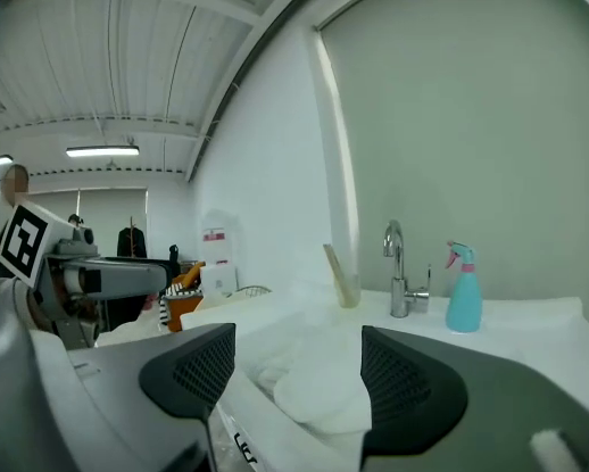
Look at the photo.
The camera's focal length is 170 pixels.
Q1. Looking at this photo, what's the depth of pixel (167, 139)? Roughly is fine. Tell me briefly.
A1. In camera coordinates, pixel (167, 139) has a depth of 8 feet.

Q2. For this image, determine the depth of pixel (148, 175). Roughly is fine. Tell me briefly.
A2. The distance between the lens and pixel (148, 175) is 10 feet.

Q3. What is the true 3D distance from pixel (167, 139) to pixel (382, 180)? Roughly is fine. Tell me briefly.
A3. Pixel (167, 139) and pixel (382, 180) are 11 feet apart.

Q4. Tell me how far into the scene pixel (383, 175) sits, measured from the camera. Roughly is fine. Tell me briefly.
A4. The camera is separated from pixel (383, 175) by 2 feet.

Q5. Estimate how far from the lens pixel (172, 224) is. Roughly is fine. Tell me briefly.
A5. Pixel (172, 224) appears at a camera distance of 11 feet.

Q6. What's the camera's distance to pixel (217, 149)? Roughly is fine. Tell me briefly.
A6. The depth at pixel (217, 149) is 6 feet.

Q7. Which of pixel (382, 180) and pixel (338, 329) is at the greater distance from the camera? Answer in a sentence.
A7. Of pixel (382, 180) and pixel (338, 329), the one sitting further away is pixel (382, 180).

